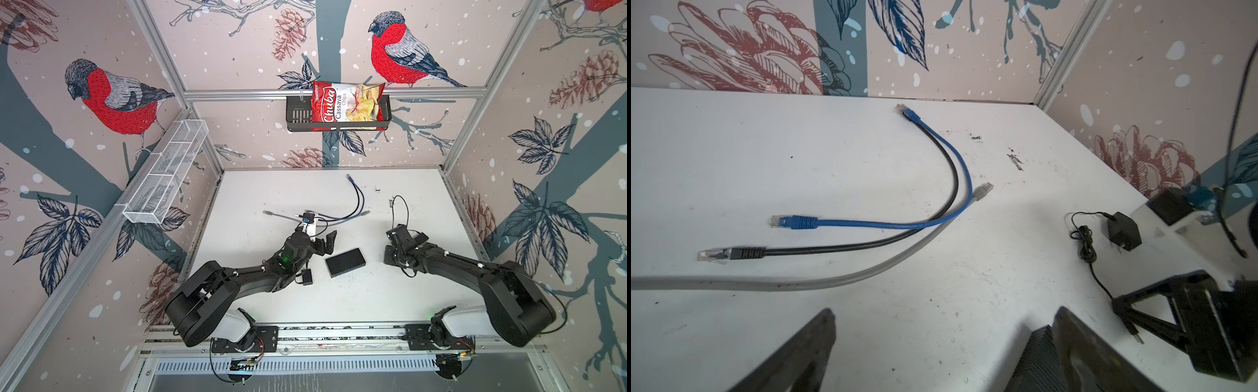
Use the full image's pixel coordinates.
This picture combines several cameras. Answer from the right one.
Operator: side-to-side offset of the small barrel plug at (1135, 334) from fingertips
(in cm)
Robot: 23.1 centimetres to the right.
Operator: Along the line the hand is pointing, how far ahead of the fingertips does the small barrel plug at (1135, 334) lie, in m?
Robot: 0.098 metres.
